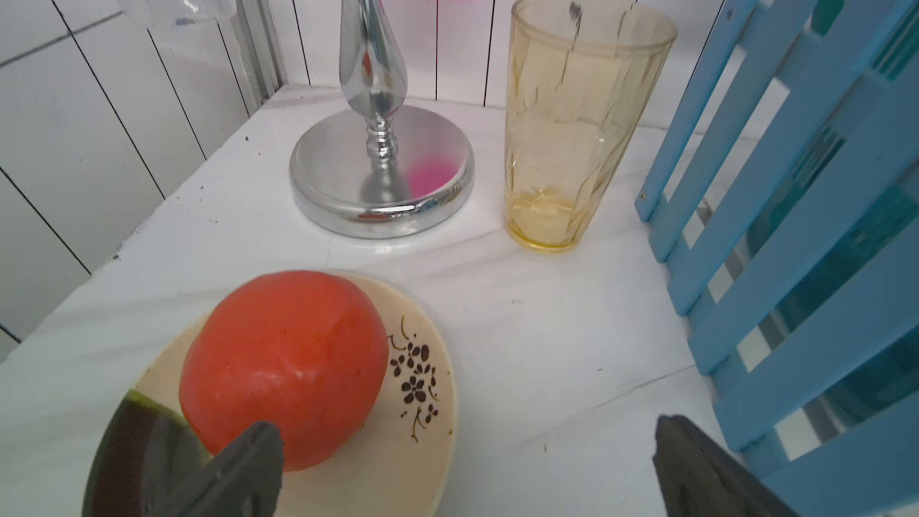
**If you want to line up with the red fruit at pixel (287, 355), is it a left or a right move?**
Left.

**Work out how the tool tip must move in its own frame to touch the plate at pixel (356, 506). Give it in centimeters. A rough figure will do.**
4 centimeters left, 9 centimeters down, 3 centimeters forward.

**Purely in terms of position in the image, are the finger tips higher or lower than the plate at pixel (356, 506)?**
Higher.

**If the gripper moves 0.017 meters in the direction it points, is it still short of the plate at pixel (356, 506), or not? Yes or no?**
Yes.

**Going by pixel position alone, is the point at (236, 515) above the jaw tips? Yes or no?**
No.

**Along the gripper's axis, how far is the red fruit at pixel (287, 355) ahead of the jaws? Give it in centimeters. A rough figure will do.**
4 centimeters.

